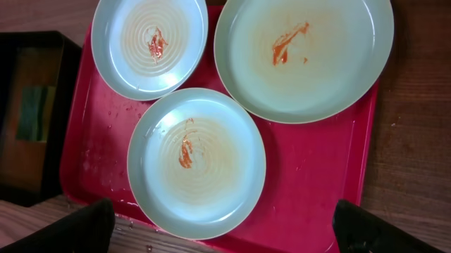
So is the top plate at pixel (149, 34) left of the fingers, or right of them? Return JSON.

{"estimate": "left"}

In the tool frame, what's the up-or-down component of the offset to the top plate at pixel (149, 34) from the tool axis, in millimeters? Return JSON. Positive means up.

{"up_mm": 56}

Say how far the tool tip is from the tray at pixel (317, 151). In millimeters, please. Return JSON.

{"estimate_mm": 195}

find the forward offset of the top plate at pixel (149, 34) from the fingertips along the approach axis
In millimeters, please. Return JSON.

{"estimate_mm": 276}

